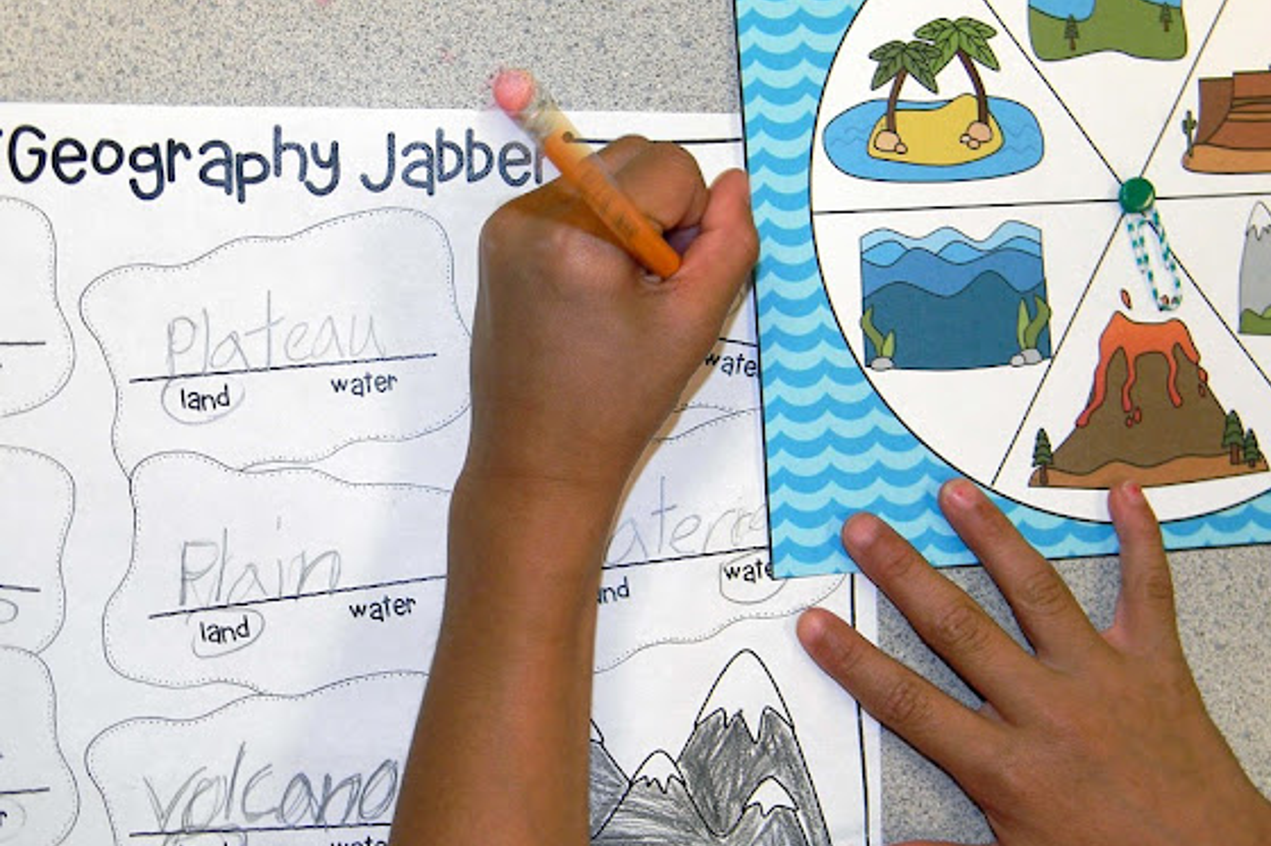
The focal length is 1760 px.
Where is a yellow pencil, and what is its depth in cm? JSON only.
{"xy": [582, 168], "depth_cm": 42.4}
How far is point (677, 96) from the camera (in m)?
0.485
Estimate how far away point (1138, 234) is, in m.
0.496
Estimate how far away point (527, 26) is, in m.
0.481
